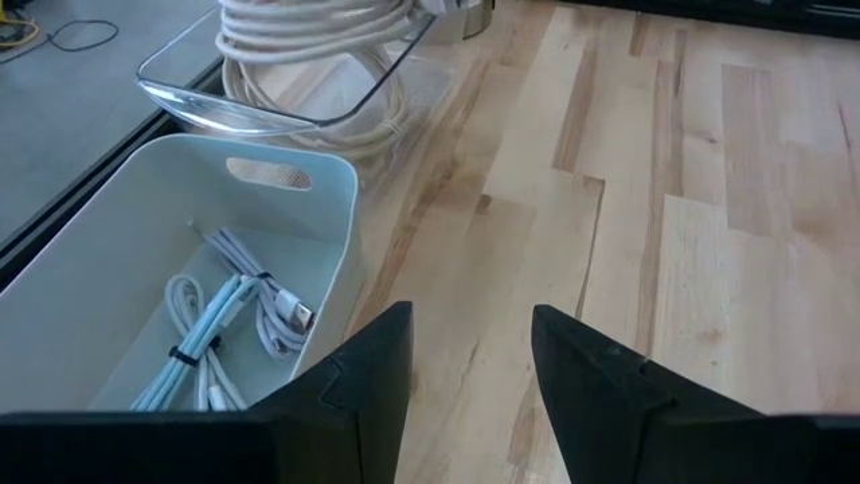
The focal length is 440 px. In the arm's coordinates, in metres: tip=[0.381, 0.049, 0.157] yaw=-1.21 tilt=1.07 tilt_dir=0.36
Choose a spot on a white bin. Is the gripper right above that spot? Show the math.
White bin: pixel (202, 269)
Spot straight below the gripper: (455, 473)
Offset right in the picture ≈ -0.166 m
Offset up in the picture ≈ 0.121 m
Picture right, in the arm's axes = (cos(yaw), sin(yaw)) = (cos(-1.21), sin(-1.21)) = (0.353, -0.936)
Picture up, in the arm's axes = (-sin(yaw), cos(yaw)) = (0.936, 0.353)
Move = offset right × picture right + offset up × picture up = -0.166 × (0.353, -0.936) + 0.121 × (0.936, 0.353) = (0.055, 0.198) m
New position = tip + move = (0.381, 0.049) + (0.055, 0.198) = (0.436, 0.247) m
Distance to move = √(0.055² + 0.198²) = 0.205 m
Lined up (within 0.02 m)? 0.205 ≥ 0.02, so no
